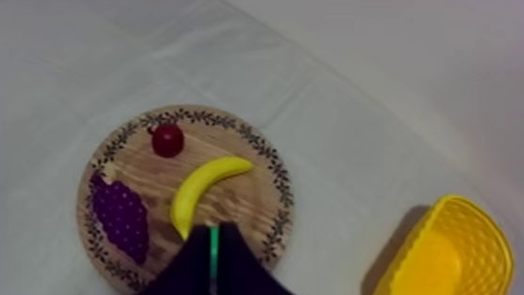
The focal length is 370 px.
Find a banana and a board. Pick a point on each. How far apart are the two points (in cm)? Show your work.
Banana: at (202, 188), depth ~ 49.3 cm
Board: at (271, 165), depth ~ 53.7 cm
Gap across the image ~ 10.2 cm
Depth gap = 53.7 - 49.3 = 4.4 cm
Straight-line distance = sqrt(gap across the image**2 + depth gap**2) = sqrt(10.2**2 + 4.4**2) = 11.1 cm
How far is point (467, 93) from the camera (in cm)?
48.1
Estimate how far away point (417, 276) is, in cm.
49.2
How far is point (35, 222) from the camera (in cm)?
47.6
